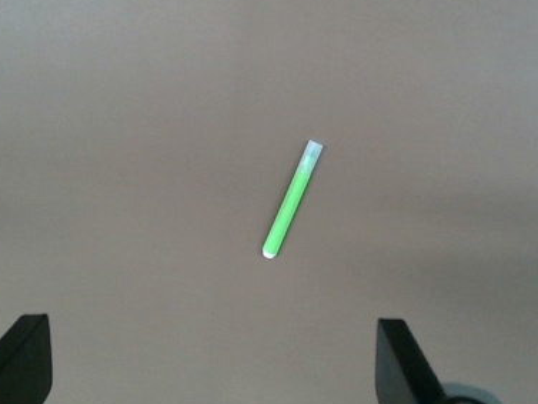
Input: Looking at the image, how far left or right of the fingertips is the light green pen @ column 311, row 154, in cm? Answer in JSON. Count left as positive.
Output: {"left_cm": -7.2}
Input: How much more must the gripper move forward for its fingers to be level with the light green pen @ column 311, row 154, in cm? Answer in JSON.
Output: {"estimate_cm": 40.6}
